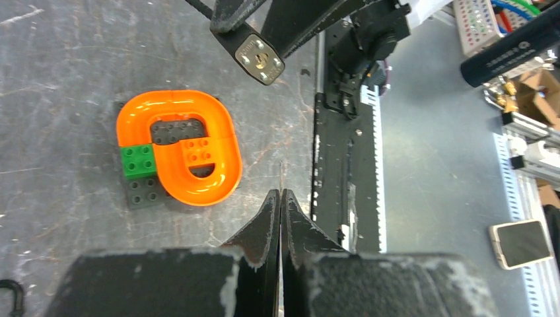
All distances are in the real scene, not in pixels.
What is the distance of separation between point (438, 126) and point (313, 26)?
509mm

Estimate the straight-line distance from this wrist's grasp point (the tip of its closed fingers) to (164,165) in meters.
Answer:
0.210

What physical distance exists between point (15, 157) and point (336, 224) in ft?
1.245

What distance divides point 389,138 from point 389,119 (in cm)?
3.8

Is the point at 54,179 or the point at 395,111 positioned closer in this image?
the point at 54,179

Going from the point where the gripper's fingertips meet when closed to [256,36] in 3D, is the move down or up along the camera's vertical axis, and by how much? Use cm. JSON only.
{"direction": "up", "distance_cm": 7.9}

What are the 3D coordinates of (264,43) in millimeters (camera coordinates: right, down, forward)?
(-10, -58, 143)

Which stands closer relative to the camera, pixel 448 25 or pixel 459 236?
pixel 459 236

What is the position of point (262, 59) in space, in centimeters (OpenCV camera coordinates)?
(-1.2, -5.2, 15.0)

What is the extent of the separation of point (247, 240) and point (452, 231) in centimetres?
53.3

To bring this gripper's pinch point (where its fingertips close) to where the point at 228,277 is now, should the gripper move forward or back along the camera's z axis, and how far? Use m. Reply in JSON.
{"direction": "back", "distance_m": 0.117}

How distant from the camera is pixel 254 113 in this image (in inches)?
16.18

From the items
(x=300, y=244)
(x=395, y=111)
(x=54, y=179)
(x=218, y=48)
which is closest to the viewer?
(x=300, y=244)

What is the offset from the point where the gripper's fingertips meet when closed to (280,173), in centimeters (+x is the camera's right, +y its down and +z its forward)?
(-0.3, 0.1, 25.1)

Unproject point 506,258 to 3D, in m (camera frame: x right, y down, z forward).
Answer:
(0.418, 0.186, 0.532)

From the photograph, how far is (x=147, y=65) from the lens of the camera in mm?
367

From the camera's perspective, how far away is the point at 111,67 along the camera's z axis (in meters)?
0.347

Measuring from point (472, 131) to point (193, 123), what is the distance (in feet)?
1.924

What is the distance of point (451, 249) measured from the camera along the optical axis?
488 millimetres

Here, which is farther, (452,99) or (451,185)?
(452,99)

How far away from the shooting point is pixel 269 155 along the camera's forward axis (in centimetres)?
40.1

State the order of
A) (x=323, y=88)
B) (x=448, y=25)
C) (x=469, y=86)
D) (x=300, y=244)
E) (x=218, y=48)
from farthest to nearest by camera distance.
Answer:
1. (x=448, y=25)
2. (x=469, y=86)
3. (x=323, y=88)
4. (x=218, y=48)
5. (x=300, y=244)

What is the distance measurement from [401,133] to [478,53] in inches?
12.70

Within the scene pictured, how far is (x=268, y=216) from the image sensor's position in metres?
0.103

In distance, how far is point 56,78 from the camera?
319 mm

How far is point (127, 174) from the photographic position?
0.294 m

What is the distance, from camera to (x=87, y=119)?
12.58 inches
